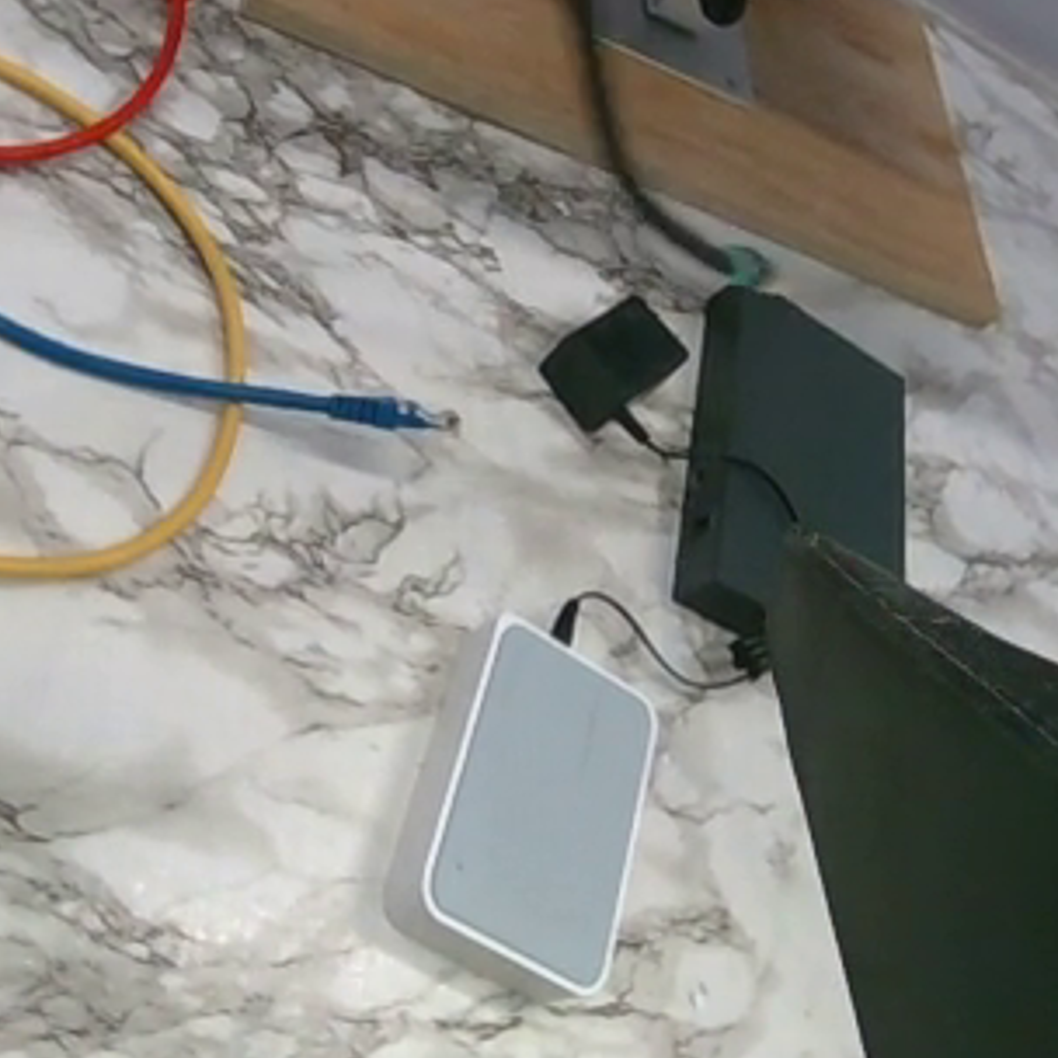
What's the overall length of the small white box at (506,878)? Somewhere around 10 centimeters.
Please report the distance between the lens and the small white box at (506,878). 40 centimeters or so.
